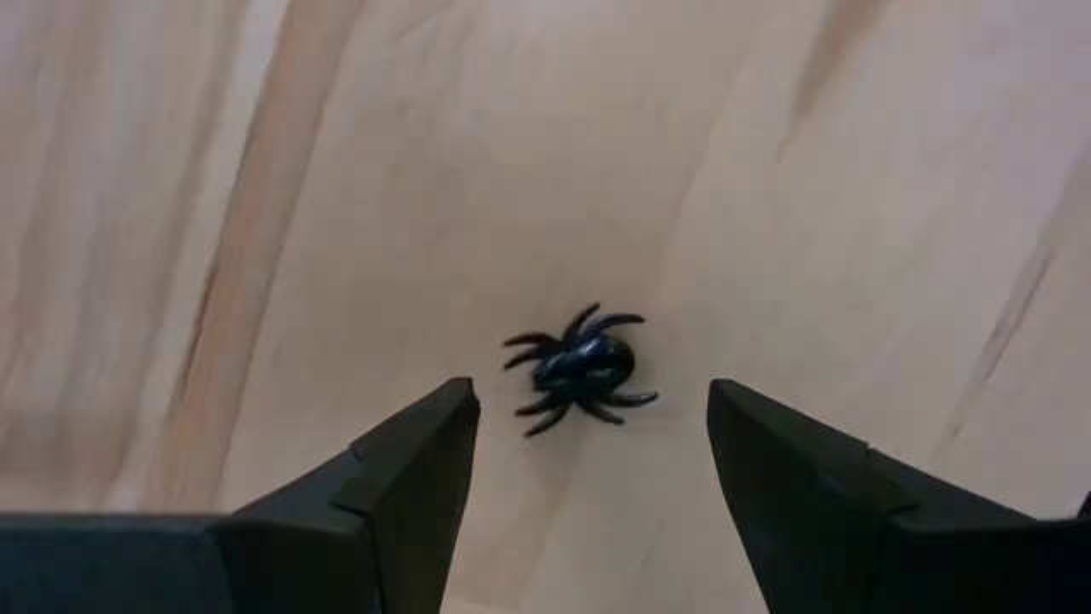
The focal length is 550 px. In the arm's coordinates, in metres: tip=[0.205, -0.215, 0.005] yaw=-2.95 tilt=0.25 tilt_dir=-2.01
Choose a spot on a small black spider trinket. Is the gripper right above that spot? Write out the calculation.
Small black spider trinket: pixel (580, 367)
Going straight down, the gripper lands at: (583, 385)
Offset right in the image ≈ 0.000 m
Offset up in the image ≈ 0.004 m
Image right, in the arm's axes = (cos(yaw), sin(yaw)) = (cos(-2.95), sin(-2.95)) = (-0.982, -0.190)
Image up, in the arm's axes = (-sin(yaw), cos(yaw)) = (0.190, -0.982)
Move = offset right × image right + offset up × image up = 0.000 × (-0.982, -0.190) + 0.004 × (0.190, -0.982) = (0.001, -0.004) m
Goal = tip + move = (0.205, -0.215) + (0.001, -0.004) = (0.206, -0.219) m
Length of the move = √(0.001² + (-0.004)²) = 0.004 m
Lined up (within 0.02 m)? 0.004 < 0.02, so yes
